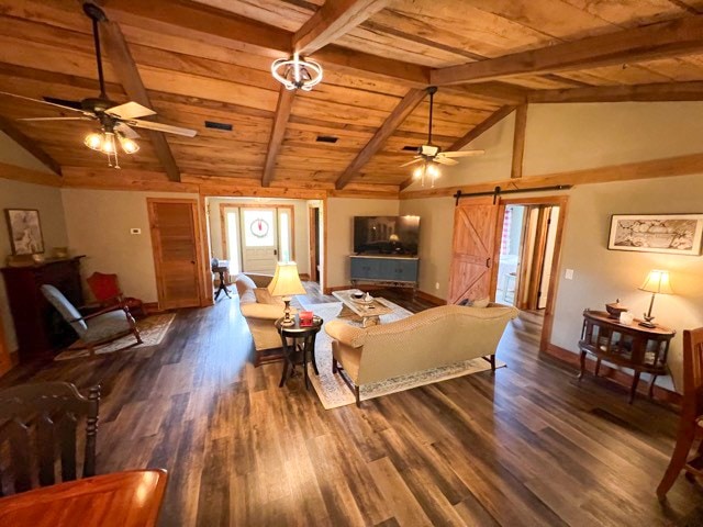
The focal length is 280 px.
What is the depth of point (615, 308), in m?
3.107
